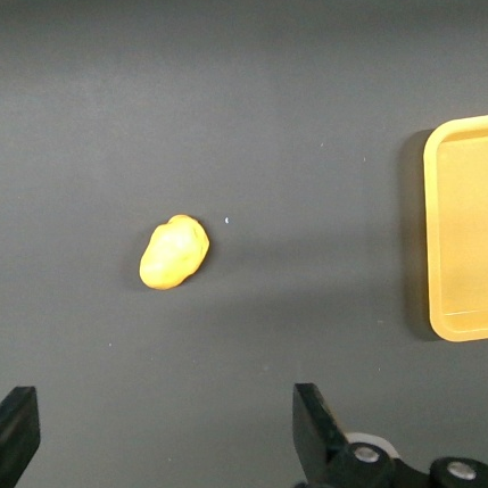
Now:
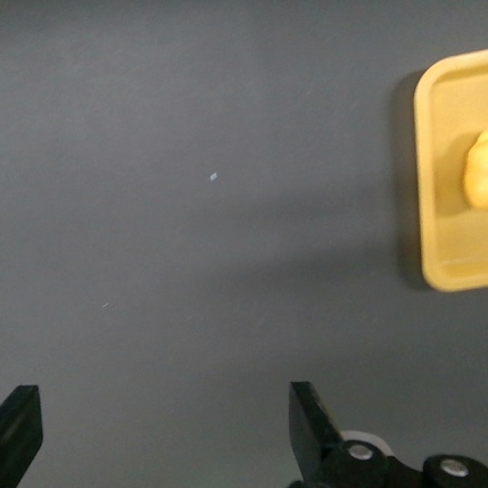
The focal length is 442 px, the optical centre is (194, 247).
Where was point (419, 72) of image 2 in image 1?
[426, 131]
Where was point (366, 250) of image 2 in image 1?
[373, 299]
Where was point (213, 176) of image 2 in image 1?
[226, 220]
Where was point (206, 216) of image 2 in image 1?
[218, 259]
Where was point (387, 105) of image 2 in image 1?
[396, 160]
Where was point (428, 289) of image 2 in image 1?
[434, 338]
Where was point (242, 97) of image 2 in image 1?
[259, 145]
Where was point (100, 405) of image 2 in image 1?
[97, 450]
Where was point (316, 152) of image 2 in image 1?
[328, 202]
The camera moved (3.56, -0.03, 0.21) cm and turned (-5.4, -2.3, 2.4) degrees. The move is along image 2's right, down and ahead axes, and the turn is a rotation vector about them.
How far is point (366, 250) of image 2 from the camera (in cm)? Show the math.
Same point in image 1: (373, 299)
Lens distortion: small
With the camera's turn undone = (373, 299) rotated by (5.4, 2.3, -2.4) degrees = (394, 250)
Shift in x = 394 − 366 = 28 px
Pixels from centre = 394 − 194 = 200 px
Depth = (focal length × move right − pixels from centre × move ahead) / shift = (442 × 3.56 − 200 × 0.21) / 28 = (1573.52 − 42) / 28 = 1531.52 / 28 = 54.7 cm
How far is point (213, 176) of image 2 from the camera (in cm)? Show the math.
Same point in image 1: (226, 220)
Lens distortion: small
With the camera's turn undone = (226, 220) rotated by (5.4, 2.3, -2.4) degrees = (242, 176)
Shift in x = 242 − 213 = 29 px
Pixels from centre = 242 − 194 = 48 px
Depth = (focal length × move right − pixels from centre × move ahead) / shift = (442 × 3.56 − 48 × 0.21) / 29 = (1573.52 − 10.08) / 29 = 1563.44 / 29 = 53.9 cm
